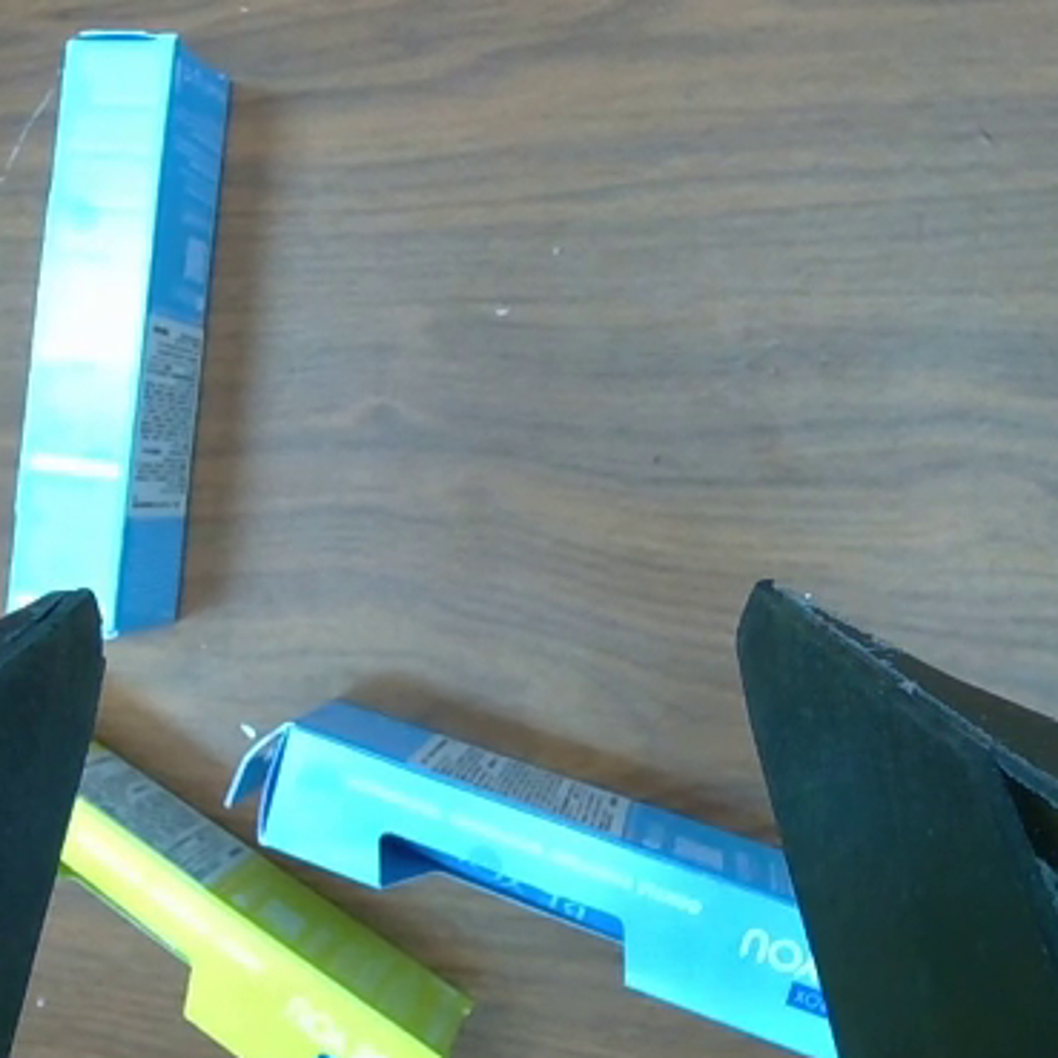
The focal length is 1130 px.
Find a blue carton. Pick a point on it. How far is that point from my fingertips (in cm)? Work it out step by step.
Where the fingertips would meet: pixel (416, 612), depth ≈ 14.9 cm
Blue carton: pixel (139, 150), depth ≈ 29.3 cm
Forward = object depth − fingertip depth = 29.3 − 14.9 = 14.4 cm
Right of the fingertips ≈ -7.4 cm
Down from the fingertips ≈ -10.3 cm
Distance = √(forward² + right² + down²) = √(14.4² + (-7.4)² + (-10.3)²) = 19.2 cm
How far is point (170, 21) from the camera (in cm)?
33.2
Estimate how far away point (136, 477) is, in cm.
29.8
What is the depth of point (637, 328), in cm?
29.7
